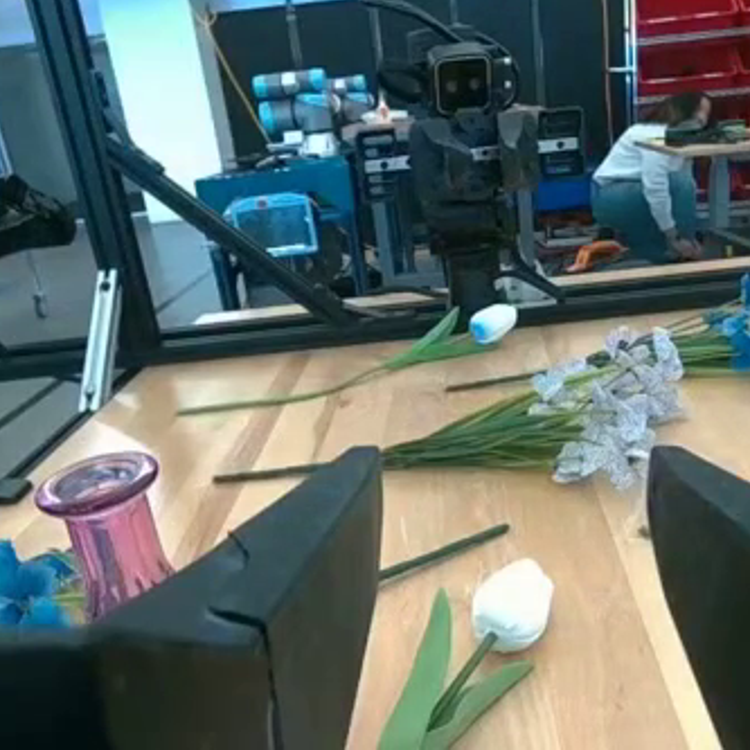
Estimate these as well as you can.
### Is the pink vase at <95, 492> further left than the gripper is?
yes

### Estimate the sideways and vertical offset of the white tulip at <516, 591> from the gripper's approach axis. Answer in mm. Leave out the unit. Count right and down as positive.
19, 163

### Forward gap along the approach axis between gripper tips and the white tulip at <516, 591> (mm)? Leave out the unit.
175

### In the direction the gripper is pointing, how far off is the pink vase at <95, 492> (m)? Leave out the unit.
0.091

